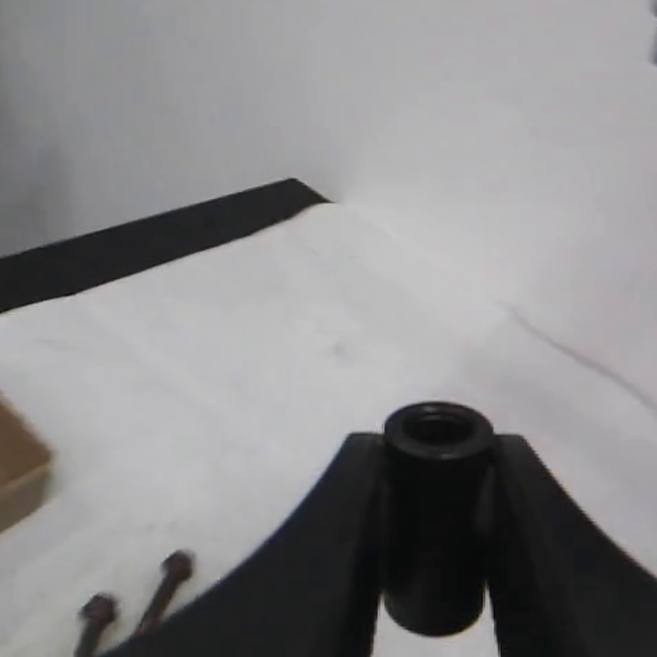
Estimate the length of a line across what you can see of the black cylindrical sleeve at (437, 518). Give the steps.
Real span ≈ 1.6 cm
Opposite edges: (384, 519), (492, 518)
Span in the image = √((492 - 384)² + (519 - 518)²) = 108 px
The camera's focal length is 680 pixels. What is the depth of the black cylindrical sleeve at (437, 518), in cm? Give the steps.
Distance from the camera = focal length × real span / span in the image = 680 × 1.6 / 108 = 10.1 cm
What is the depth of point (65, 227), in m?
1.063
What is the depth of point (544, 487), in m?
0.096
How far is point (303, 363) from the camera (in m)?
0.690
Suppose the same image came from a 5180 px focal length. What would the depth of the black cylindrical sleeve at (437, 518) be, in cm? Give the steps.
Distance from the camera = focal length × real span / span in the image = 5180 × 1.6 / 108 = 76.7 cm
